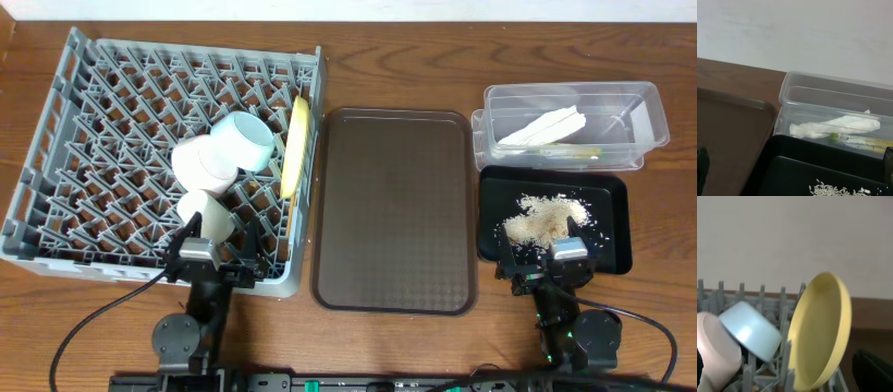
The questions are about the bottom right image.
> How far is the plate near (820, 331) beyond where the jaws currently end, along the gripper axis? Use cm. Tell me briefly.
Around 16.3 centimeters forward.
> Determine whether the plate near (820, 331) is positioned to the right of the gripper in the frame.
yep
